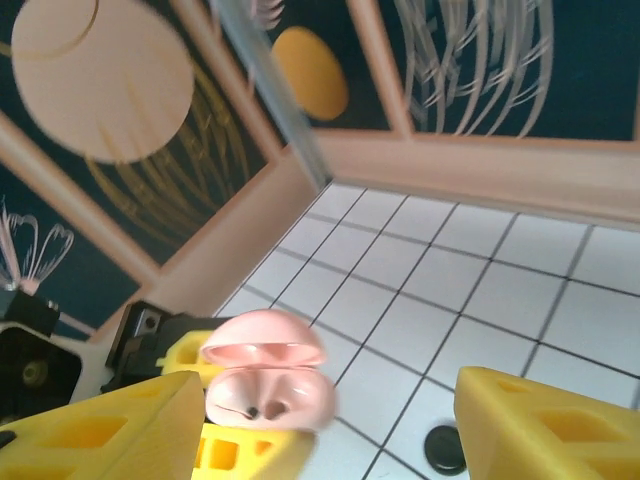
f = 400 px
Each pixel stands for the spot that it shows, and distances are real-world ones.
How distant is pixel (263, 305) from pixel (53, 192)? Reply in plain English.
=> It comes to 36.9 cm.
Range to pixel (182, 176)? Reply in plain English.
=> It's 71.2 cm away.
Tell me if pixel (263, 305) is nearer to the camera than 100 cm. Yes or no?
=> yes
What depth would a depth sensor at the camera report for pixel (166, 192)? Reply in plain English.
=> I'd say 69.8 cm.
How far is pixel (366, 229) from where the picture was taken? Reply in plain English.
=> Somewhere near 72.8 cm.
